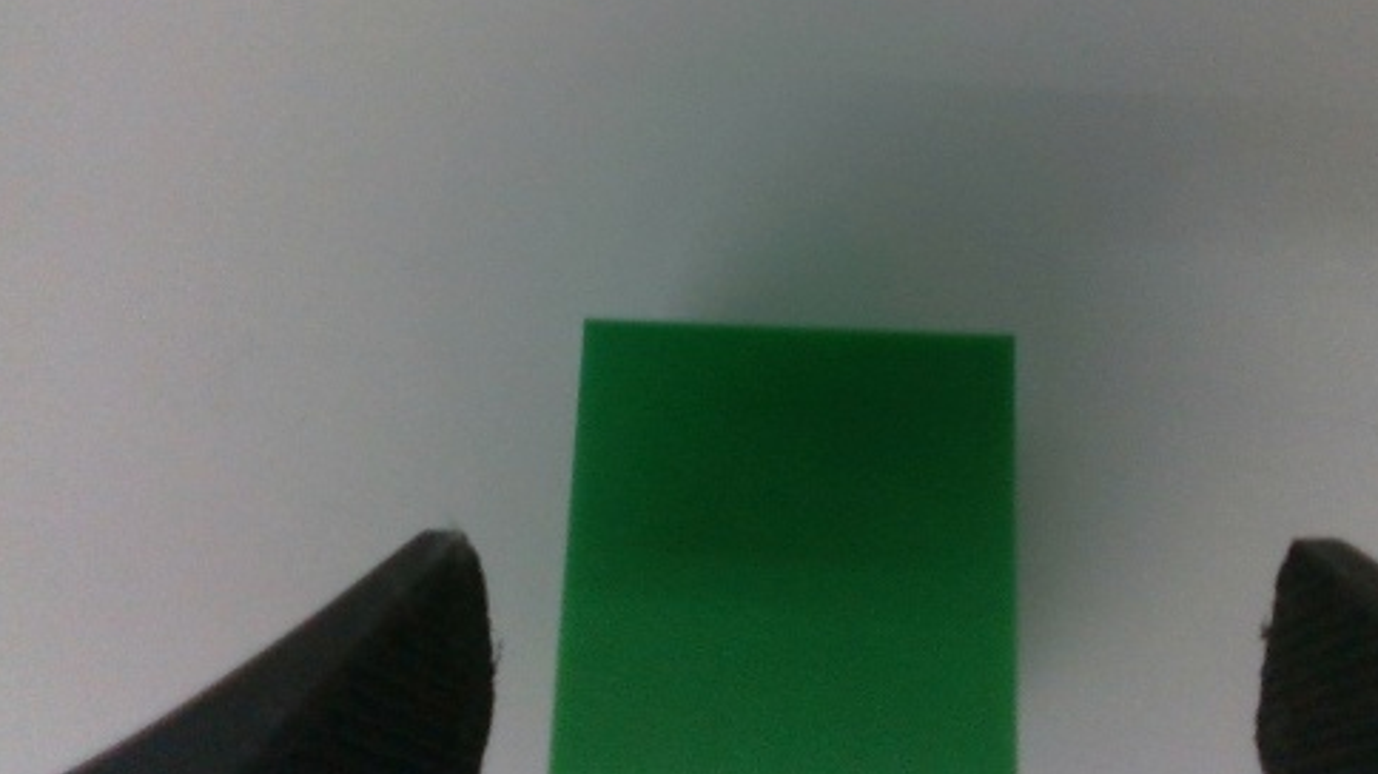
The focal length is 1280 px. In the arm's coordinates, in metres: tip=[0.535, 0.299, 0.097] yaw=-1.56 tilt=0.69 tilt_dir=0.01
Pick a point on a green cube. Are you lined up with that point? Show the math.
Green cube: at (792, 547)
Spot straight below the gripper: (858, 653)
Offset right in the image ≈ -0.007 m
Offset up in the image ≈ 0.011 m
Image right, in the arm's axes = (cos(yaw), sin(yaw)) = (cos(-1.56), sin(-1.56)) = (0.011, -1.000)
Image up, in the arm's axes = (-sin(yaw), cos(yaw)) = (1.000, 0.011)
Move = offset right × image right + offset up × image up = -0.007 × (0.011, -1.000) + 0.011 × (1.000, 0.011) = (0.011, 0.007) m
New position = tip + move = (0.535, 0.299) + (0.011, 0.007) = (0.546, 0.306) m
Distance to move = √(0.011² + 0.007²) = 0.013 m
Lined up (within 0.02 m)? 0.013 < 0.02, so yes
